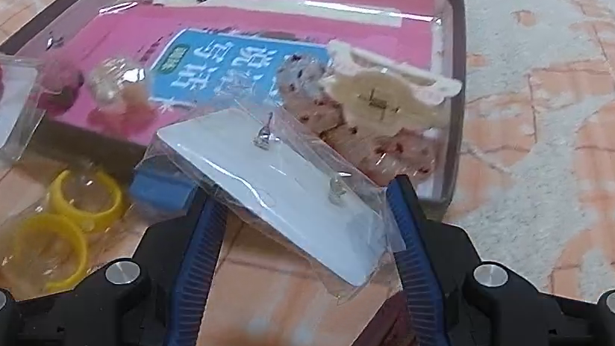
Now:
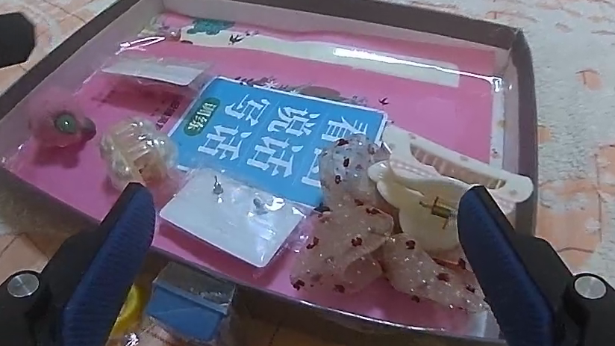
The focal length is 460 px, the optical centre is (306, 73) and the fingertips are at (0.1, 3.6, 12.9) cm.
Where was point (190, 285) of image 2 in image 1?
[165, 168]
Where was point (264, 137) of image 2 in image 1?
[229, 70]
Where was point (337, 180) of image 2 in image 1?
[292, 88]
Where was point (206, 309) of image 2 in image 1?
[179, 184]
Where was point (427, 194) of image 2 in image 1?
[364, 87]
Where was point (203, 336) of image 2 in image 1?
[177, 208]
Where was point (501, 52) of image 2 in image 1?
out of view
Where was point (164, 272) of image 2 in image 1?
[143, 160]
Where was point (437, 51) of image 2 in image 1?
out of view
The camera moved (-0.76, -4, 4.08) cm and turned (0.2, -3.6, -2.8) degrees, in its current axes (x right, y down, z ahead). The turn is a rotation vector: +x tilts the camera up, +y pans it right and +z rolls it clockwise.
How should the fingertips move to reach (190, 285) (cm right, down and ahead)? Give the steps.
Same point in image 1: (165, 168)
Lens distortion: too large to triangulate
Depth by eye ≈ 15.4 cm
Right of the camera ≈ -4.3 cm
Down from the camera ≈ 7.9 cm
From the fingertips = (right, down, depth) − fingertips = (-4.3, 7.9, 15.4) − (0.1, 3.6, 12.9) = (-4.4, 4.3, 2.5) cm
Between the fingers? no
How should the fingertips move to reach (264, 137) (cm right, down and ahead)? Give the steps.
Same point in image 1: (229, 70)
Lens distortion: small
With the camera's turn undone = (229, 70) rotated by (-0.2, 3.6, 2.8) degrees = (259, 69)
Parallax in y = 69 − 137 = -68 px
Pixels from centre = 69 − 73 = -4 px
Depth = (focal length × move down − pixels from centre × move ahead) / parallax = (460 × (-4) − (-4) × 4.08) / (-68) = (-1840 − (-16.32)) / (-68) = -1823.68 / (-68) = 26.8 cm
Right of the camera = (x − centre x) × depth / focal length = (264 − 306) × 26.8 / 460 = -2.4 cm
Down from the camera = (y − centre y) × depth / focal length = (137 − 73) × 26.8 / 460 = 3.7 cm
From the fingertips = (right, down, depth) − fingertips = (-2.4, 3.7, 26.8) − (0.1, 3.6, 12.9) = (-2.5, 0.1, 13.9) cm
Between the fingers? no
